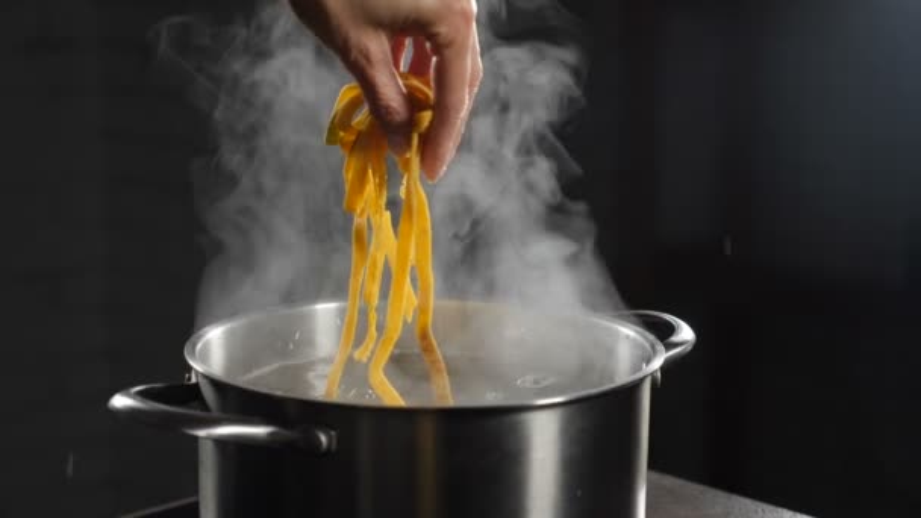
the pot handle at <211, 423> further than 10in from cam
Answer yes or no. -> yes
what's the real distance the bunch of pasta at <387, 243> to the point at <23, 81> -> 13.9in
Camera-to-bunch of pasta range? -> 34.7in
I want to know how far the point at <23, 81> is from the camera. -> 42.7in
